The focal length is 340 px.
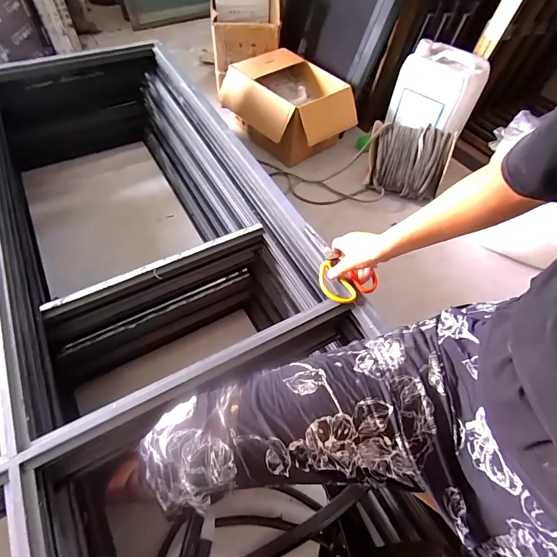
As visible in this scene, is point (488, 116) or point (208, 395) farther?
point (488, 116)

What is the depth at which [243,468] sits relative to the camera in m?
0.37

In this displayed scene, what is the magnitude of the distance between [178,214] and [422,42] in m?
1.12

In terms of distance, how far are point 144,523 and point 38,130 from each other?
138.7 cm

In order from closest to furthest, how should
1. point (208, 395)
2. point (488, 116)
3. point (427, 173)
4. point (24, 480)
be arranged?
point (208, 395)
point (24, 480)
point (427, 173)
point (488, 116)

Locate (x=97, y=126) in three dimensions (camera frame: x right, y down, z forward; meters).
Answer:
(-0.753, -0.631, 1.422)

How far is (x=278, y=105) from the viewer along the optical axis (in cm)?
128.1

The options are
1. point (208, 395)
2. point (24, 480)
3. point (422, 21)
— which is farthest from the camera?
point (422, 21)

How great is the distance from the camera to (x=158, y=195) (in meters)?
1.35

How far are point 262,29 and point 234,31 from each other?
0.400ft

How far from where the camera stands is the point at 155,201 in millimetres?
1338

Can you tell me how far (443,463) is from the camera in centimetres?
40.0

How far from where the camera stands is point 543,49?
1.54 meters

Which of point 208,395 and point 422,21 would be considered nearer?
point 208,395

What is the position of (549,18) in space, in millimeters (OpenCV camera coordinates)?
(1084, -1040, 1367)

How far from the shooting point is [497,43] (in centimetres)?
127.6

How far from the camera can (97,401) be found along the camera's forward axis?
82.8 cm

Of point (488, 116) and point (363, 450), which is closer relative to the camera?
point (363, 450)

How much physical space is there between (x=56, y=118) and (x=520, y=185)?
154.3cm

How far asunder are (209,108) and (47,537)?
99.8 cm

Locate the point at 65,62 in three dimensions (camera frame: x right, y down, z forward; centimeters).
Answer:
(-69.0, -70.0, 110.9)

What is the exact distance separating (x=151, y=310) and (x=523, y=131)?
1229 mm

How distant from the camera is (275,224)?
80.2 centimetres
